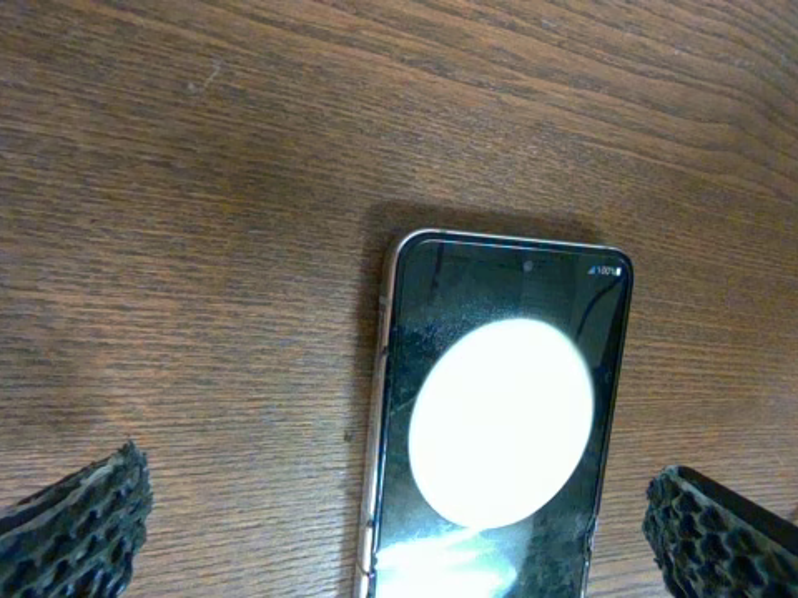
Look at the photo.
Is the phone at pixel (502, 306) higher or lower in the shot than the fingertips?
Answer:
Higher
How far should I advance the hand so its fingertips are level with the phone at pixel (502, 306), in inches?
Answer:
1.8 in
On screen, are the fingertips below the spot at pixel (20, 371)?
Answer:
Yes
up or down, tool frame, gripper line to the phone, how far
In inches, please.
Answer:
Up 0.5 in
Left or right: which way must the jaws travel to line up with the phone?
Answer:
Right
